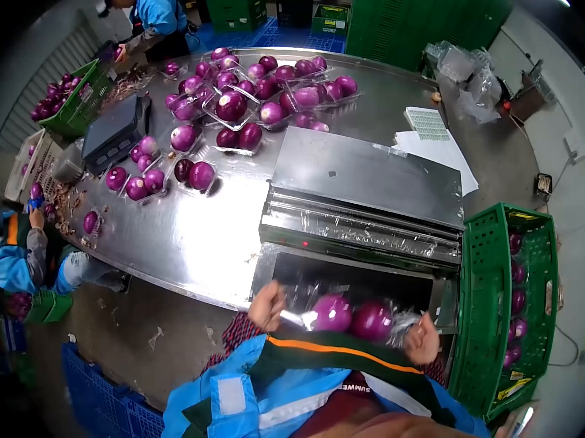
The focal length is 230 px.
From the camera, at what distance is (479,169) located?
0.676 meters

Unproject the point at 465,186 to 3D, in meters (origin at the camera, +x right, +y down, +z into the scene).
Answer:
(0.627, -0.124, 0.637)

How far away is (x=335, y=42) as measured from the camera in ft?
7.035

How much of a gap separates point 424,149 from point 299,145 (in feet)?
1.683

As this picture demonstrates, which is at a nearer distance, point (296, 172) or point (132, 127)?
point (296, 172)

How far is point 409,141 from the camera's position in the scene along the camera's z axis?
72.8 centimetres

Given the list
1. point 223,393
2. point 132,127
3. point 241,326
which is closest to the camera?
point 223,393

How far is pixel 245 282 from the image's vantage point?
0.602 m

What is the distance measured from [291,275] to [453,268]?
40.5 cm

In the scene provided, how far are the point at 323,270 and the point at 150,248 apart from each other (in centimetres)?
59.8

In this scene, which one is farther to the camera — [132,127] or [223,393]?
[132,127]

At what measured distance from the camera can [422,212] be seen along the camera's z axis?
469 millimetres

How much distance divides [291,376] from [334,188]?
1.269ft

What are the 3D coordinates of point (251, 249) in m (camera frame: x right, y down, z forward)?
(-0.117, 0.085, 0.629)

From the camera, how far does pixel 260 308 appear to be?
0.384 metres

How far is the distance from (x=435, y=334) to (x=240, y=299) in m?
0.496

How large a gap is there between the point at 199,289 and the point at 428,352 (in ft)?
2.018

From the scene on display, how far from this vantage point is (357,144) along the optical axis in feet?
1.739

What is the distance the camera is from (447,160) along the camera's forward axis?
685 mm

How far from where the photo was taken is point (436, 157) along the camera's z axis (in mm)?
690

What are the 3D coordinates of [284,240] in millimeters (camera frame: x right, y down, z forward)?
(-17, 48, 503)

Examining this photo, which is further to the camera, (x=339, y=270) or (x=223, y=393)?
(x=339, y=270)

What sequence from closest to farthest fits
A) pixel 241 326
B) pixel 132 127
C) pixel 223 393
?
pixel 223 393, pixel 241 326, pixel 132 127
